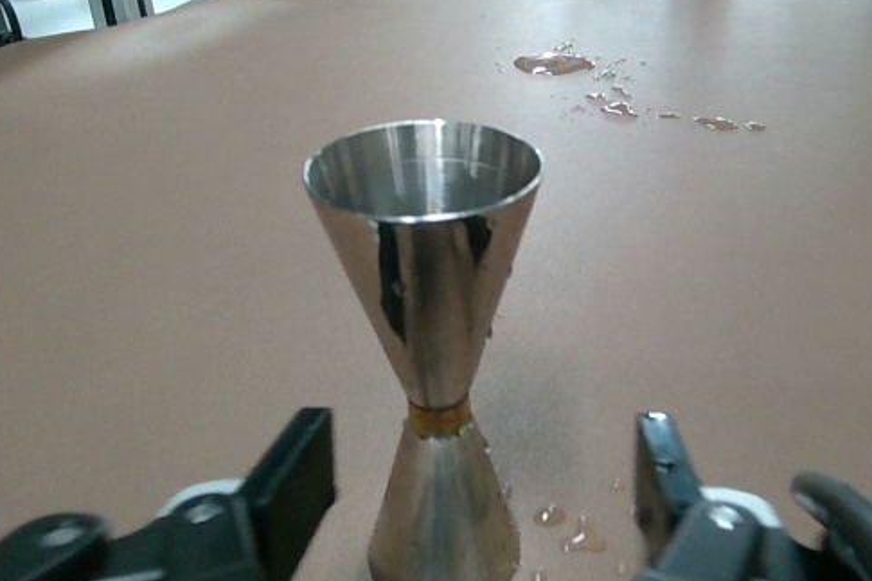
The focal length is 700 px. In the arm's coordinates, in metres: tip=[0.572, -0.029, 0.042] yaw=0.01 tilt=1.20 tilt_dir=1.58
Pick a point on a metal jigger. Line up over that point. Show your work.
Metal jigger: pixel (443, 249)
Spot straight below the gripper: (482, 462)
Error right in the picture ≈ -0.004 m
Error up in the picture ≈ -0.013 m (measured in the arm's xy plane; from this camera angle, the point appears above the landing spot)
Picture right, in the arm's axes = (cos(yaw), sin(yaw)) = (cos(0.01), sin(0.01)) = (1.000, 0.010)
Picture up, in the arm's axes = (-sin(yaw), cos(yaw)) = (-0.010, 1.000)
Move = error right × picture right + error up × picture up = -0.004 × (1.000, 0.010) + (-0.013) × (-0.010, 1.000) = (-0.004, -0.013) m
Goal = tip + move = (0.572, -0.029) + (-0.004, -0.013) = (0.568, -0.042) m
Length of the move = √((-0.004)² + (-0.013)²) = 0.014 m
Already lined up (within 0.02 m)? 0.014 < 0.02, so yes
